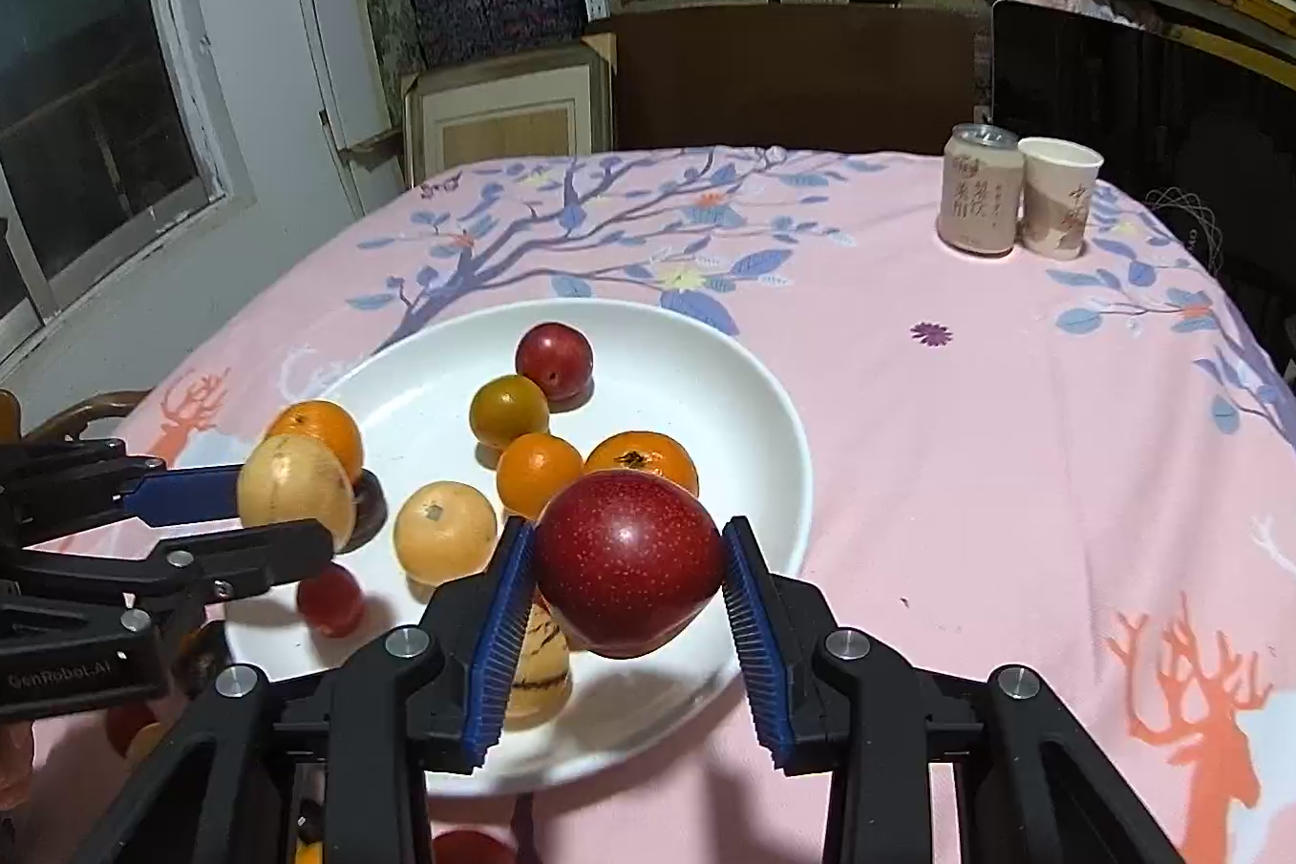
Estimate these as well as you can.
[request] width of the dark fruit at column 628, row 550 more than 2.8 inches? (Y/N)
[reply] N.
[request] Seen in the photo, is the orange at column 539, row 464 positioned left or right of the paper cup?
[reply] left
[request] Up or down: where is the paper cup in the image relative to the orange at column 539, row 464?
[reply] up
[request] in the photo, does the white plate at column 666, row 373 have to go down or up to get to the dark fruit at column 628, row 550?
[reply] down
